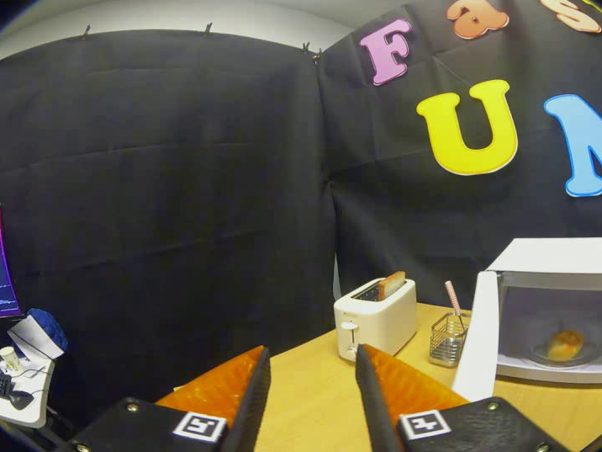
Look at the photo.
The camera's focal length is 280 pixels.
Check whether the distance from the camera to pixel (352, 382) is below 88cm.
yep
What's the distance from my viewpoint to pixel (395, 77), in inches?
31.8in
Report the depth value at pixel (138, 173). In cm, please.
68.2cm
